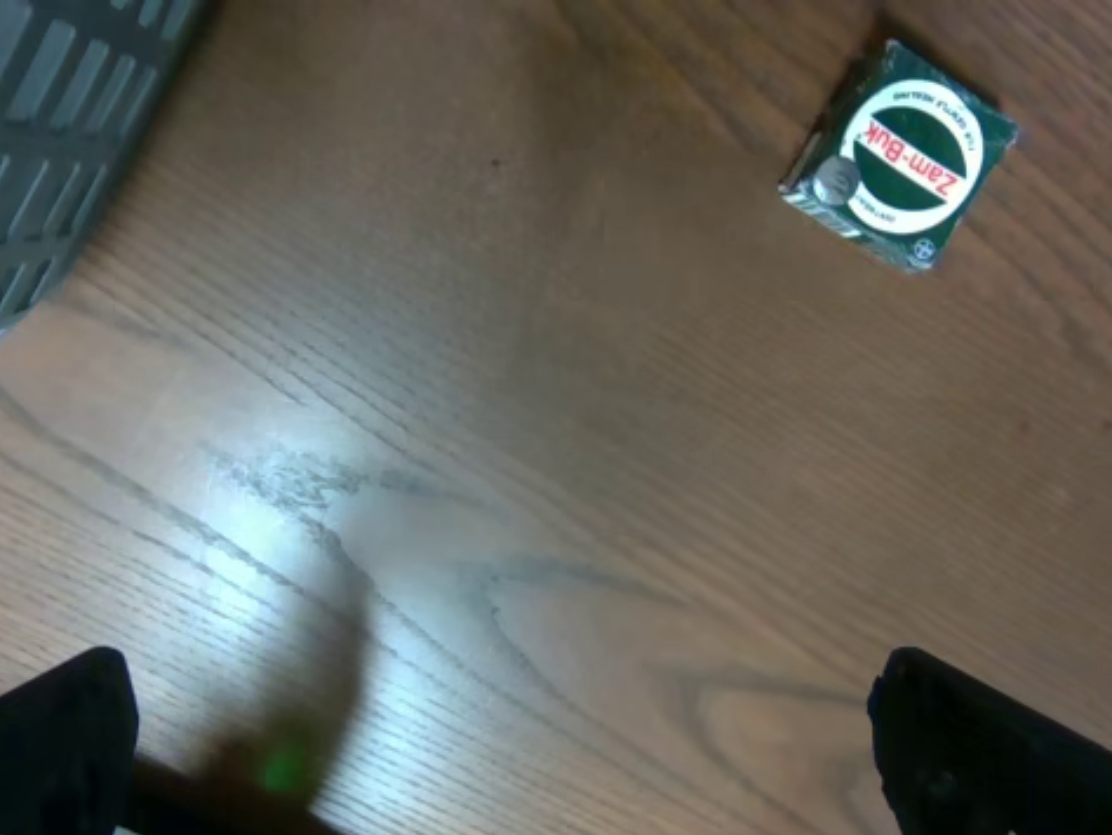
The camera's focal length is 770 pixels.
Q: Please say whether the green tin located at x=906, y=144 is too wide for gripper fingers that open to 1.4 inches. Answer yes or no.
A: Yes
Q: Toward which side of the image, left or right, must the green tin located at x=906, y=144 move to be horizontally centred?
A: Left
